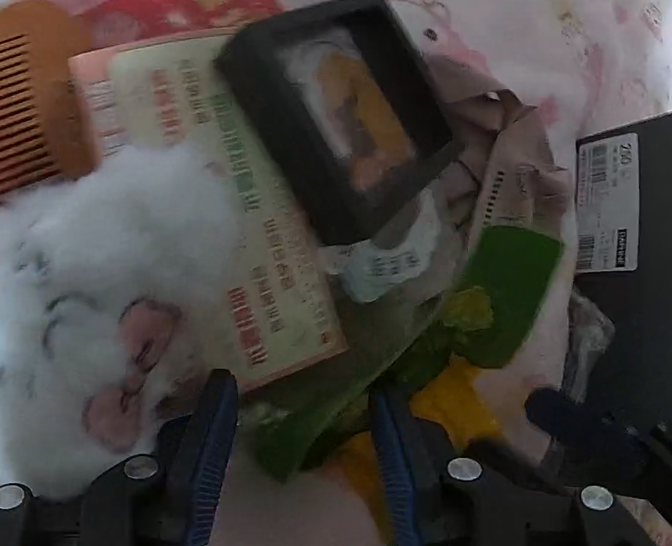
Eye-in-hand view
Checking the surface at (617, 289) against the brown comb seen at (17, 98), the farther from the camera turns out to be the surface at (617, 289).
Comparing the white plush seen at (68, 319) and the box seen at (663, 259), the more distant object is the box.
The z-distance from the camera to the surface at (38, 515) is 60 mm.
